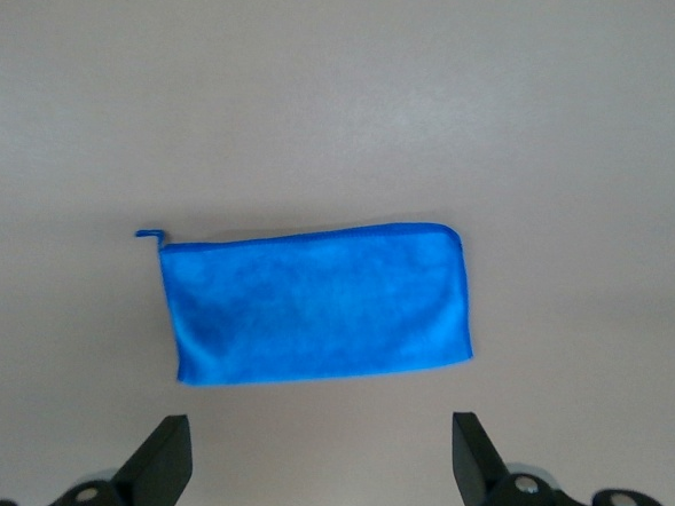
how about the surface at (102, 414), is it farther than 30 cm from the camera yes
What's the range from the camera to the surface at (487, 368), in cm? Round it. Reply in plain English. The distance from the camera to the surface at (487, 368) is 45 cm.
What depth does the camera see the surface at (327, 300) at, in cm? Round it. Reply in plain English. Along the camera's viewing axis, the surface at (327, 300) is 43 cm out.
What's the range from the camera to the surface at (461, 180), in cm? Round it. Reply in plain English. The surface at (461, 180) has a depth from the camera of 41 cm.
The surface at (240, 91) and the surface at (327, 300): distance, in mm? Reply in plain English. The actual distance between the surface at (240, 91) and the surface at (327, 300) is close to 209 mm.
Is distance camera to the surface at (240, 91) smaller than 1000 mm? yes
